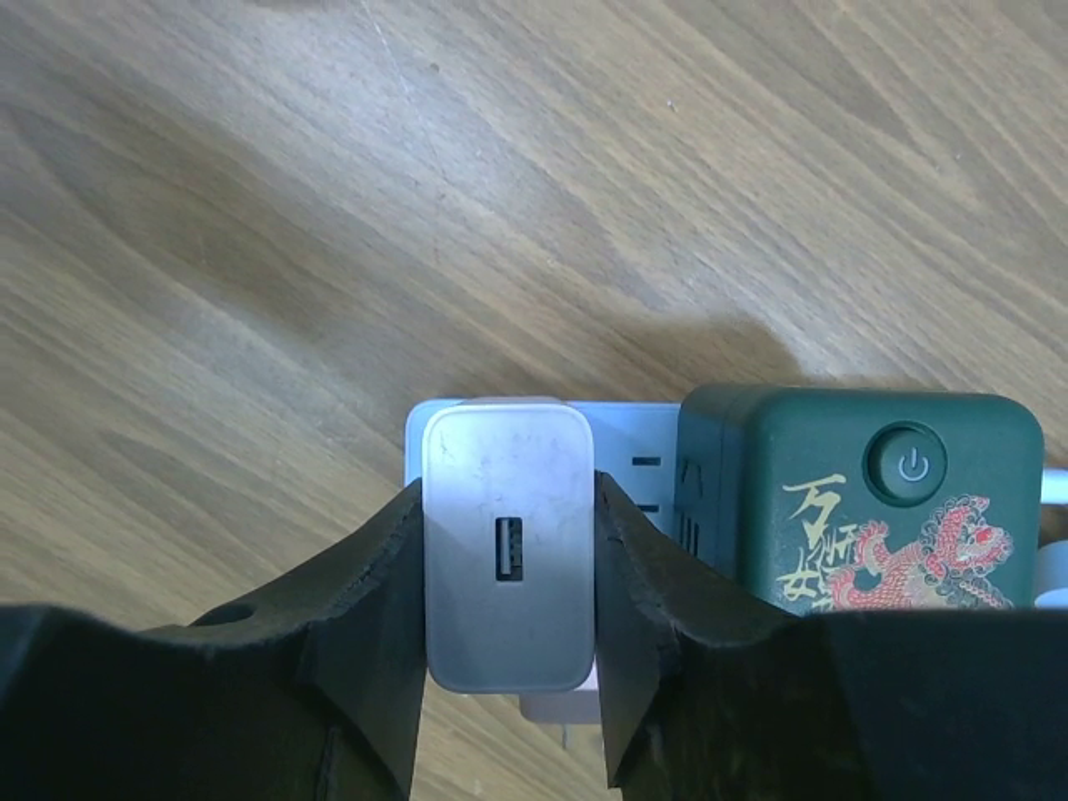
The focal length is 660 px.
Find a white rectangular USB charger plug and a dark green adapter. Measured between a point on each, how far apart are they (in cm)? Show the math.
White rectangular USB charger plug: at (506, 459), depth ≈ 11.9 cm
Dark green adapter: at (831, 499), depth ≈ 11.8 cm
Difference in the image plane ≈ 5.9 cm
Depth difference = 11.9 − 11.8 = 0.1 cm
Total distance = √(difference in the image plane² + depth difference²) = √(5.9² + 0.1²) = 5.9 cm
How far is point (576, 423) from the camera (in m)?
0.119
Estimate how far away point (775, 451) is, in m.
0.119
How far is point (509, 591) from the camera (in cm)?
12.2
